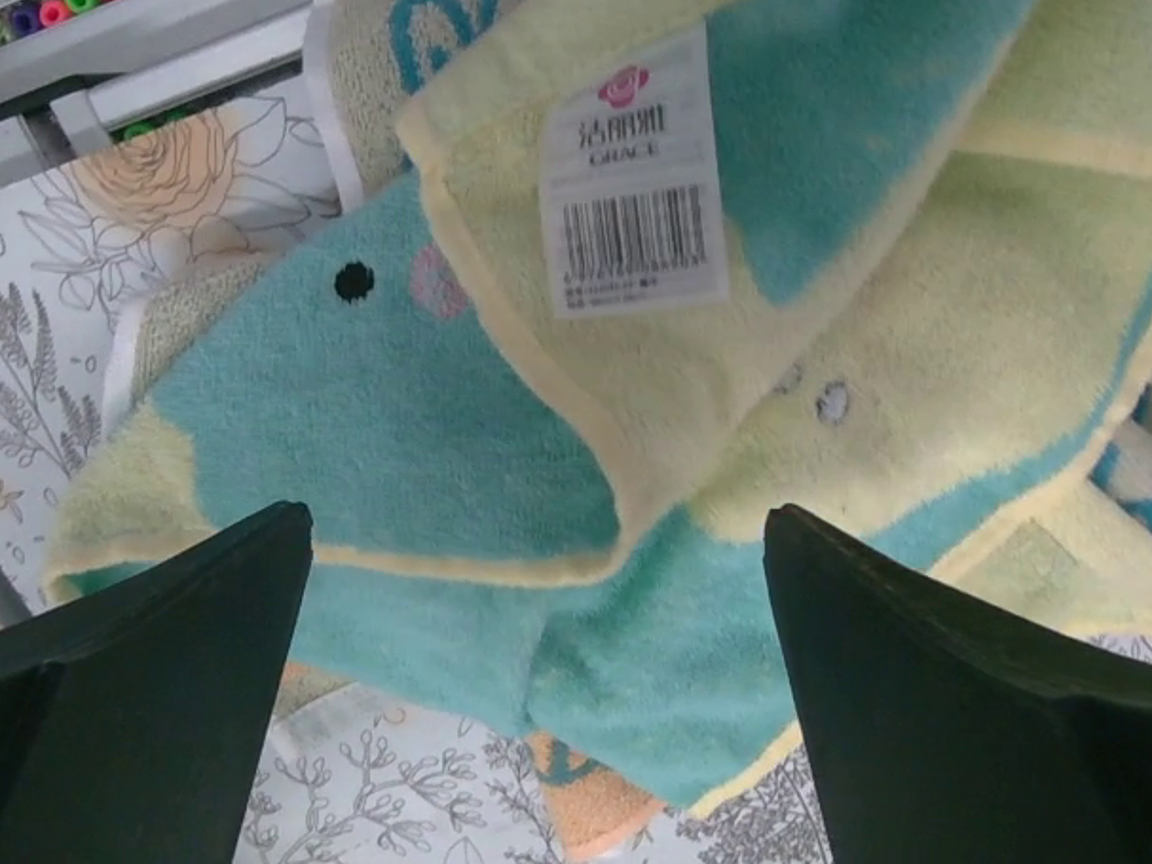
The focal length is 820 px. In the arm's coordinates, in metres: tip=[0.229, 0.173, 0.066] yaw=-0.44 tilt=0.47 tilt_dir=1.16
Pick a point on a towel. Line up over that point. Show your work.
Towel: at (538, 464)
Where the gripper would land: (538, 484)
Offset right in the picture ≈ 0.000 m
Offset up in the picture ≈ 0.003 m
Picture right, in the arm's axes = (cos(yaw), sin(yaw)) = (cos(-0.44), sin(-0.44)) = (0.905, -0.426)
Picture up, in the arm's axes = (-sin(yaw), cos(yaw)) = (0.426, 0.905)
Move = offset right × picture right + offset up × picture up = 0.000 × (0.905, -0.426) + 0.003 × (0.426, 0.905) = (0.001, 0.003) m
New position = tip + move = (0.229, 0.173) + (0.001, 0.003) = (0.230, 0.176) m
Length of the move = √(0.001² + 0.003²) = 0.003 m
Lined up before the move (within 0.02 m)? 0.003 < 0.02, so yes
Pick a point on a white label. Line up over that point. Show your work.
White label: at (632, 217)
Where the gripper would land: (538, 484)
Offset right in the picture ≈ 0.016 m
Offset up in the picture ≈ 0.052 m
Picture right, in the arm's axes = (cos(yaw), sin(yaw)) = (cos(-0.44), sin(-0.44)) = (0.905, -0.426)
Picture up, in the arm's axes = (-sin(yaw), cos(yaw)) = (0.426, 0.905)
Move = offset right × picture right + offset up × picture up = 0.016 × (0.905, -0.426) + 0.052 × (0.426, 0.905) = (0.037, 0.040) m
New position = tip + move = (0.229, 0.173) + (0.037, 0.040) = (0.266, 0.213) m
Length of the move = √(0.037² + 0.040²) = 0.054 m
Lined up before the move (within 0.02 m)? 0.054 ≥ 0.02, so no
